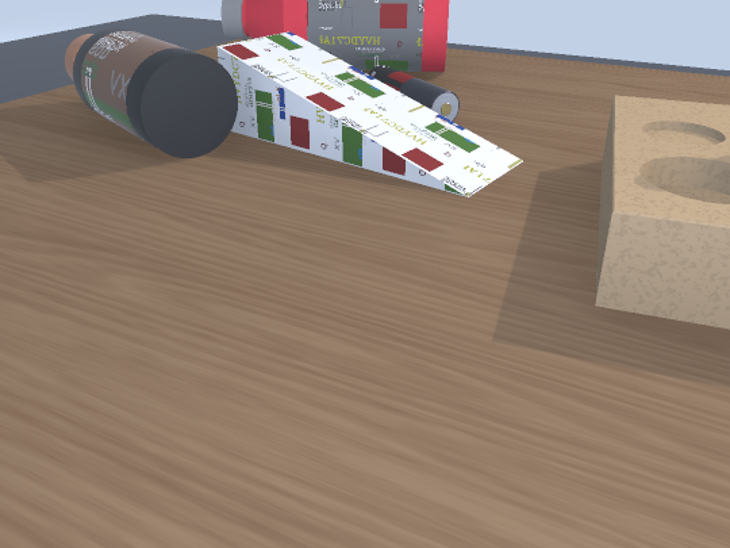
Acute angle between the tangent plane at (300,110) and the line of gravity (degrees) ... 0
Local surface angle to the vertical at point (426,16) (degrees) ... 12
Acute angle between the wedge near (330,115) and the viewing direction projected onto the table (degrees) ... 53
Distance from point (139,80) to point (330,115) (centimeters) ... 8
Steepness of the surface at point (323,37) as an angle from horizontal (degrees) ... 78
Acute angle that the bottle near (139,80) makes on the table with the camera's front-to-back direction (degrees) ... 41
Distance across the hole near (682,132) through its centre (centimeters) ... 3
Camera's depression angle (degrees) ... 30
